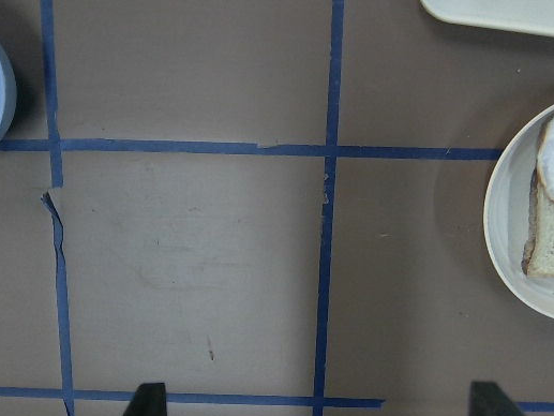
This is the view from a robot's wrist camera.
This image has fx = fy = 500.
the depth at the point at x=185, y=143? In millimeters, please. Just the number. 429
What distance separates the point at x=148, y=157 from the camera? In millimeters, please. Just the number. 432
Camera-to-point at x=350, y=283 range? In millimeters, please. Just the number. 450
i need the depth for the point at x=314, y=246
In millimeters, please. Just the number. 444
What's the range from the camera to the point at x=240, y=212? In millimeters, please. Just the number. 440
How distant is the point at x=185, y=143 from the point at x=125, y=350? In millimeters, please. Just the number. 202
